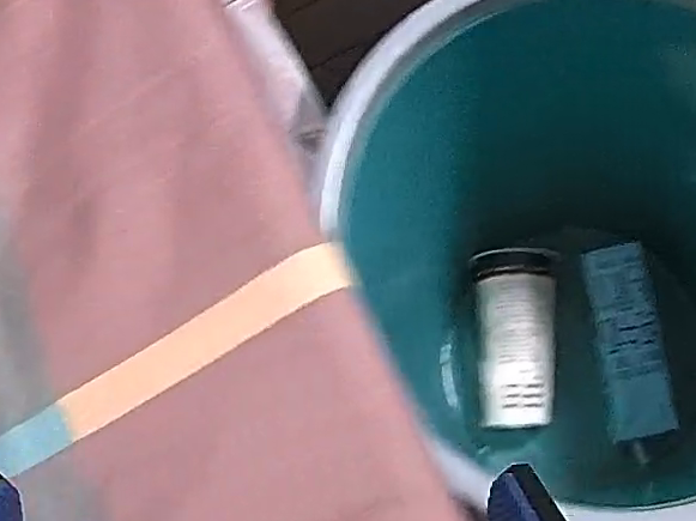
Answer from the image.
How far would I have to move to get from the small jar at (514,346) to the teal bin at (628,95) in a straight line? No need to be exact.
Answer: 18 centimetres.
how long is the thing, the small jar
No need to be exact.
Answer: 11 centimetres.
Is it the teal bin or the small jar that's closer to the camera?
Answer: The teal bin.
Along the viewing direction, how far away is the teal box? No need to be exact.
Answer: 41 centimetres.
